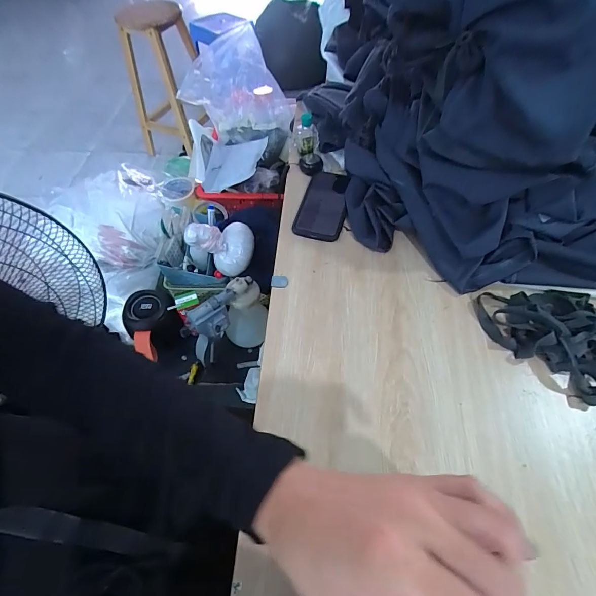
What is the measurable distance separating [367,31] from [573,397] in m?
0.821

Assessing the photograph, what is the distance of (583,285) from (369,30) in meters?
0.691

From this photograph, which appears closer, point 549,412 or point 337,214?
point 549,412

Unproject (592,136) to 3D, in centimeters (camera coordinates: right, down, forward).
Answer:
(34.4, -18.9, 40.7)

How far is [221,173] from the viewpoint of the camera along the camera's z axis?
3.206 feet

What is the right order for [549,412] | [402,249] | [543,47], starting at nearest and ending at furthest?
[543,47], [549,412], [402,249]

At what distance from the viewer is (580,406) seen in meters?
0.408

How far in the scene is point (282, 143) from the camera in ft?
3.573

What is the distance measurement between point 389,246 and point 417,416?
0.257 metres

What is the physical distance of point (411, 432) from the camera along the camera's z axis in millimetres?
399

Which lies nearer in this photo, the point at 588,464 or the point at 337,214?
the point at 588,464

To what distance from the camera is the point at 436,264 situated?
0.522 m

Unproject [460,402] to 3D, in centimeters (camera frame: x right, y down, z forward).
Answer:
(19.3, 12.4, 41.5)

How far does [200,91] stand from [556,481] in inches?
49.07

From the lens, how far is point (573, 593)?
31.5 cm

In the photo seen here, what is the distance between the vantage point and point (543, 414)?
40.5 centimetres

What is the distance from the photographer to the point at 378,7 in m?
0.720

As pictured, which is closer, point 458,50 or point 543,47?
point 543,47

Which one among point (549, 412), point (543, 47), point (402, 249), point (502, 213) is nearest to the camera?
point (543, 47)

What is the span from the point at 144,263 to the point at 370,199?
3.141 ft

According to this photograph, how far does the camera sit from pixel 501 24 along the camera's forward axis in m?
0.367

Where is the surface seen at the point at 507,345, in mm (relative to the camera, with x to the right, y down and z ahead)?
(270, 62, 452)

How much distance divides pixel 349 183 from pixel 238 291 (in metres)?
0.303
